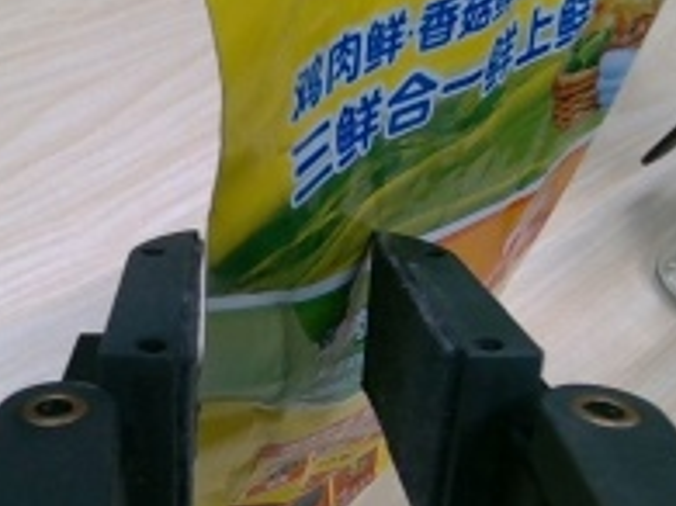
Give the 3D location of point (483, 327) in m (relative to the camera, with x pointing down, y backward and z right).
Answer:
(0.008, -0.087, 0.016)

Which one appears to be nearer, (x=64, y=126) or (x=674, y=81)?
(x=64, y=126)

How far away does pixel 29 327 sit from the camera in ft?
0.768

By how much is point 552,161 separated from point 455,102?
0.045 m

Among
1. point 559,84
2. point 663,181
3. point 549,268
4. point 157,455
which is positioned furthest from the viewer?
point 663,181

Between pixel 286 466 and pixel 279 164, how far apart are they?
0.083m

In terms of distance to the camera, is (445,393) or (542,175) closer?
(445,393)

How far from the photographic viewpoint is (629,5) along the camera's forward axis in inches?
4.81

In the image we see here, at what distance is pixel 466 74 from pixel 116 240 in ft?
0.621

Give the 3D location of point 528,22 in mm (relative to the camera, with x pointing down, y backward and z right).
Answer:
(-30, -106, 25)

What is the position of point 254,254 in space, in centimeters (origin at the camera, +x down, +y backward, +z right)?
(0.0, -9.9, -1.1)

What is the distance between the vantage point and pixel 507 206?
145 mm

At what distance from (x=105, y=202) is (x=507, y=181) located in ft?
0.594

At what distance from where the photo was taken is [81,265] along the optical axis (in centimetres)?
25.4

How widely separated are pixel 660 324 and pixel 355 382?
202 mm

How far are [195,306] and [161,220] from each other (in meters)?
0.194

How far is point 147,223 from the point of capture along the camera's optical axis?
0.897 feet

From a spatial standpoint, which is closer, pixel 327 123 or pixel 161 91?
pixel 327 123

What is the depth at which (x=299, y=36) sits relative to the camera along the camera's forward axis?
8.3cm

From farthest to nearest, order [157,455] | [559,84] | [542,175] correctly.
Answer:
[542,175] → [559,84] → [157,455]

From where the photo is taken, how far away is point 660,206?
1.152 feet

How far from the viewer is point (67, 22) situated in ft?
1.104

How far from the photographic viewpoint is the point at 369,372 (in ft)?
0.374
